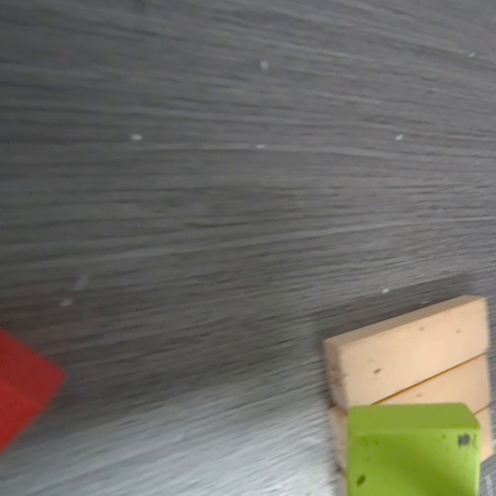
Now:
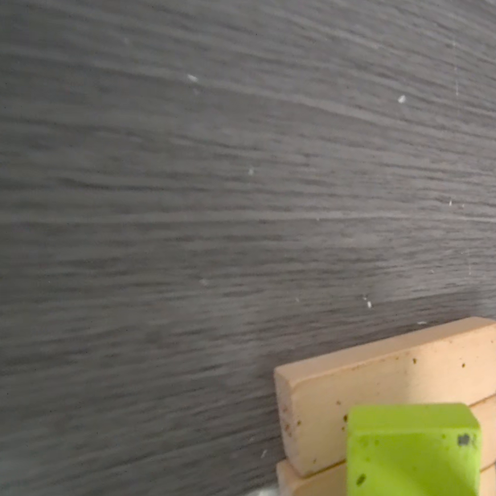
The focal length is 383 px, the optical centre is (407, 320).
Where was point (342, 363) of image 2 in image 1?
[371, 333]
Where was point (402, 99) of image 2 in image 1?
[399, 137]
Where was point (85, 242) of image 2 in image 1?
[204, 263]
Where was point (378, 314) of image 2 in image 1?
[392, 298]
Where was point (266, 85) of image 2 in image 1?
[306, 142]
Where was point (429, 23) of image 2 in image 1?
[415, 77]
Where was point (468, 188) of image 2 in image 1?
[454, 196]
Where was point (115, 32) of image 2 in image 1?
[214, 124]
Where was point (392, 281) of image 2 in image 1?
[401, 272]
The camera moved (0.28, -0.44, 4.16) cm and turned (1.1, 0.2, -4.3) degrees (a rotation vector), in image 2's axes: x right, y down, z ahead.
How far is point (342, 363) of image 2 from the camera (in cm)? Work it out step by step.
Match in image 1: (371, 333)
Lens distortion: small
Corrected for the turn = (371, 333) rotated by (-1.1, -0.2, 4.3) degrees = (368, 338)
Parallax in x = 368 - 342 = 26 px
Pixels from centre = 368 - 407 = -39 px
Depth = (focal length * move right - pixels from centre * move ahead) / parallax = (383 * 0.28 - (-39) * 4.16) / 26 = (107.24 - (-162.24)) / 26 = 269.48 / 26 = 10.4 cm
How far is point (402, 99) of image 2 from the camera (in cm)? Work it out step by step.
Match in image 1: (399, 137)
Lens distortion: small, but non-square pixels can throw off triangulation
Estimated depth ~ 11.4 cm
